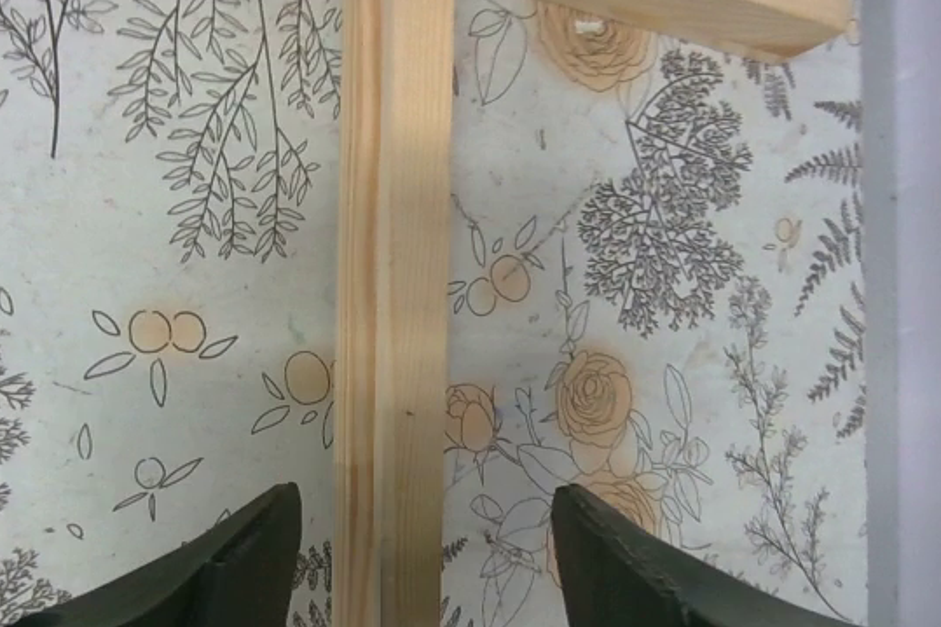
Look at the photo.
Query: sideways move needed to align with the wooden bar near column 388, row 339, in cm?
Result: Roughly 0.7cm left.
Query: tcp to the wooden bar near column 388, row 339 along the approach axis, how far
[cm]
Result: 1.1cm in the pointing direction.
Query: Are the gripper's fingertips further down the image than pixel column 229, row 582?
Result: No.
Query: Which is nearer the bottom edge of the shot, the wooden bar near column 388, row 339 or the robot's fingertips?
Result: The robot's fingertips are closer to the bottom edge than the wooden bar near column 388, row 339.
